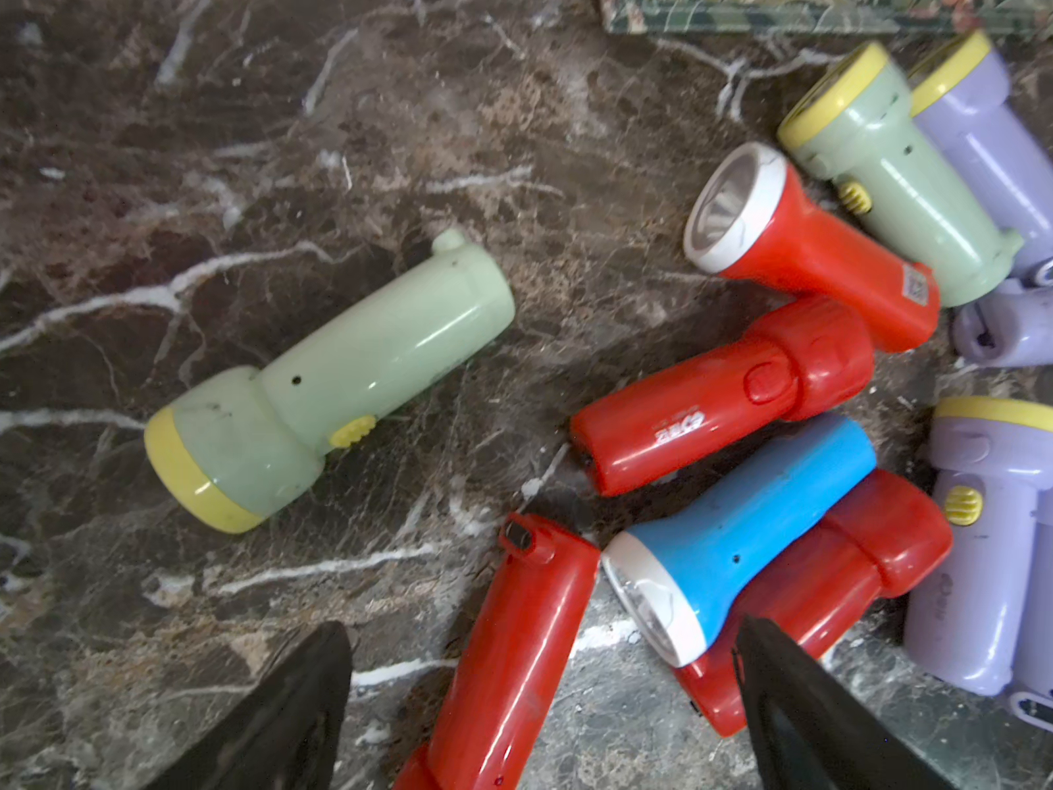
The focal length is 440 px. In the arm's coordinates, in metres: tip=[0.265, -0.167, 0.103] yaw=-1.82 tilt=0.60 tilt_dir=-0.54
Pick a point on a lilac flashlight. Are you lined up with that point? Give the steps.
Lilac flashlight: pixel (963, 113)
Where the gripper would land if lowered vertically: (507, 563)
Gap right in the image ≈ 0.207 m
Gap up in the image ≈ 0.181 m
Image right, in the arm's axes = (cos(yaw), sin(yaw)) = (cos(-1.82), sin(-1.82)) = (-0.247, -0.969)
Image up, in the arm's axes = (-sin(yaw), cos(yaw)) = (0.969, -0.247)
Move = gap right * image right + gap up * image up = 0.207 * (-0.247, -0.969) + 0.181 * (0.969, -0.247) = (0.124, -0.245) m
Target = tip + move = (0.265, -0.167) + (0.124, -0.245) = (0.389, -0.412) m
Distance to move = sqrt(0.124^2 + (-0.245)^2) = 0.275 m
Lined up (within 0.02 m)? 0.275 >= 0.02, so no
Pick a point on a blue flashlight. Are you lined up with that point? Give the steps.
Blue flashlight: pixel (678, 566)
Where the gripper would land if lowered vertically: (507, 563)
Gap right in the image ≈ 0.059 m
Gap up in the image ≈ 0.000 m
Image right, in the arm's axes = (cos(yaw), sin(yaw)) = (cos(-1.82), sin(-1.82)) = (-0.247, -0.969)
Image up, in the arm's axes = (-sin(yaw), cos(yaw)) = (0.969, -0.247)
Move = gap right * image right + gap up * image up = 0.059 * (-0.247, -0.969) + 0.000 * (0.969, -0.247) = (-0.015, -0.057) m
Target = tip + move = (0.265, -0.167) + (-0.015, -0.057) = (0.250, -0.224) m
Distance to move = sqrt((-0.015)^2 + (-0.057)^2) = 0.059 m
Lined up (within 0.02 m)? 0.059 >= 0.02, so no
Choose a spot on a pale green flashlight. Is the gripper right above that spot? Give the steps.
Pale green flashlight: pixel (849, 135)
Where the gripper would land if lowered vertically: (507, 563)
Gap right in the image ≈ 0.147 m
Gap up in the image ≈ 0.164 m
Image right, in the arm's axes = (cos(yaw), sin(yaw)) = (cos(-1.82), sin(-1.82)) = (-0.247, -0.969)
Image up, in the arm's axes = (-sin(yaw), cos(yaw)) = (0.969, -0.247)
Move = gap right * image right + gap up * image up = 0.147 * (-0.247, -0.969) + 0.164 * (0.969, -0.247) = (0.123, -0.183) m
Target = tip + move = (0.265, -0.167) + (0.123, -0.183) = (0.388, -0.350) m
Distance to move = sqrt(0.123^2 + (-0.183)^2) = 0.220 m
Lined up (within 0.02 m)? 0.220 >= 0.02, so no
